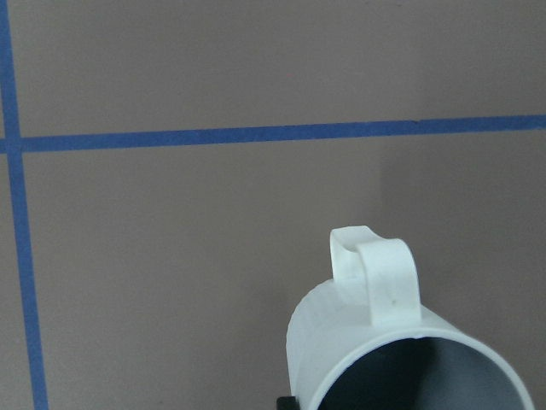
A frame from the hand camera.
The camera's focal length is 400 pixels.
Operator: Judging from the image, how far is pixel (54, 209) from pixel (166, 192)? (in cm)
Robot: 7.5 centimetres
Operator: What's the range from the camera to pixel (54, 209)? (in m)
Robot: 0.262 metres
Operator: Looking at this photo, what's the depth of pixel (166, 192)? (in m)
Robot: 0.262 metres
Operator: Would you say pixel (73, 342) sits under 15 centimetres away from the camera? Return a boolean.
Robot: false
